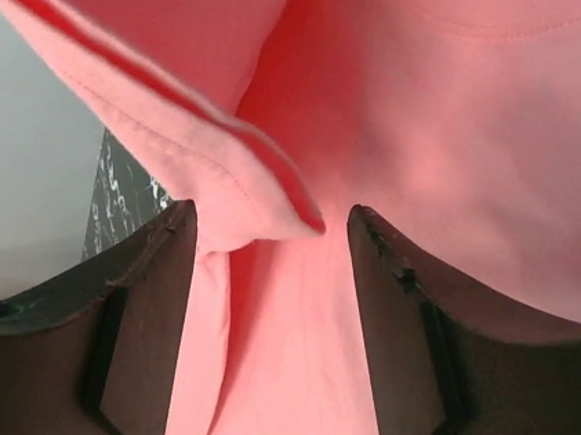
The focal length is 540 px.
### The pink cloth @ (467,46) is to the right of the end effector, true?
yes

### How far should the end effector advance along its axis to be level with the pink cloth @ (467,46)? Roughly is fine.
Roughly 5 centimeters ahead of the tips.

